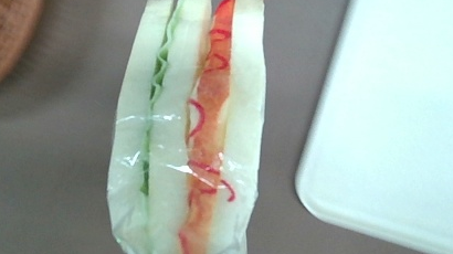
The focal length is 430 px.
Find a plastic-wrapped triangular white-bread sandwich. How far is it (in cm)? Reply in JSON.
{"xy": [182, 177], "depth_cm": 13.2}
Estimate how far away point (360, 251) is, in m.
0.40
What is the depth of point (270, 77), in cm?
38.8
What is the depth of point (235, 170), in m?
0.13
